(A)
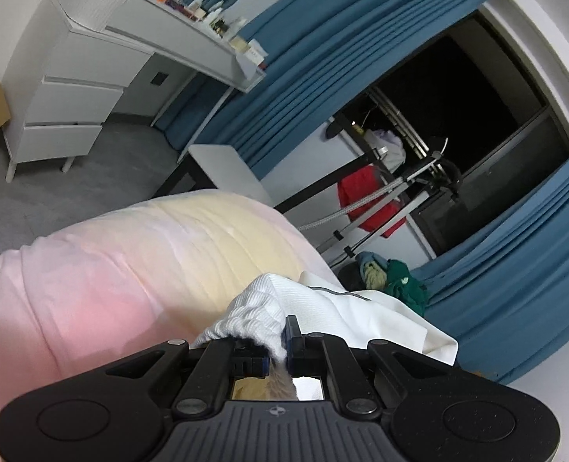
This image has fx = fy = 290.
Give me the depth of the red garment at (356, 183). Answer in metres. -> about 1.4 metres
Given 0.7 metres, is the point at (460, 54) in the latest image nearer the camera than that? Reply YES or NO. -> NO
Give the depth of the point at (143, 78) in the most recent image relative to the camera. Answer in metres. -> about 1.4 metres
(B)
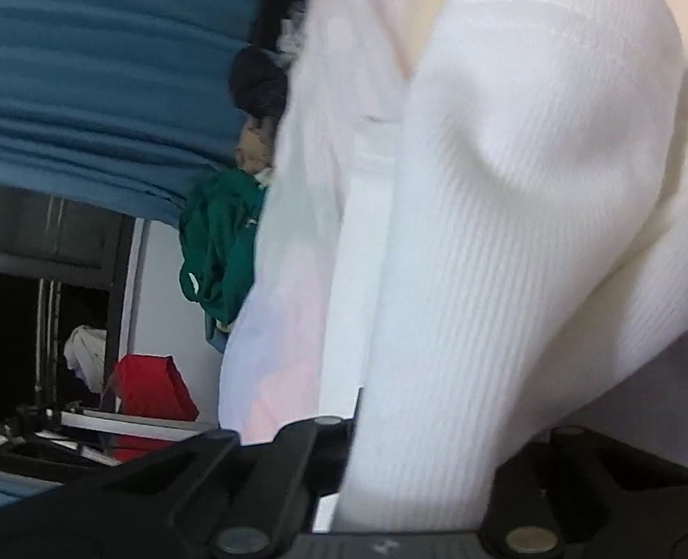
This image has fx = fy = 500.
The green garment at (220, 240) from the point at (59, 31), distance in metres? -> about 1.1 metres
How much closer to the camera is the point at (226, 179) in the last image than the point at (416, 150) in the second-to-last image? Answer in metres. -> 0.4 metres
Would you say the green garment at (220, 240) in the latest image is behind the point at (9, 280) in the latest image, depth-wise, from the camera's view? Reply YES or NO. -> NO
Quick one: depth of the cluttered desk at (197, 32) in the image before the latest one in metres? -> about 0.9 metres
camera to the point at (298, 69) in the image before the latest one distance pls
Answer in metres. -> about 1.6 metres
